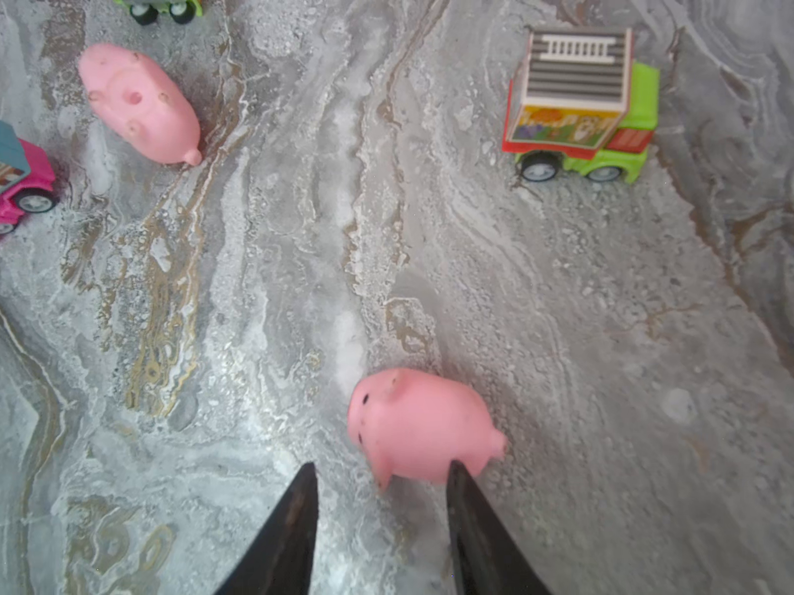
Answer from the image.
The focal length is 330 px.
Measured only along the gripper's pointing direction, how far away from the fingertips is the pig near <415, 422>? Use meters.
0.008
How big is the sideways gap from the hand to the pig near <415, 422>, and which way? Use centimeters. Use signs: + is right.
+1.0
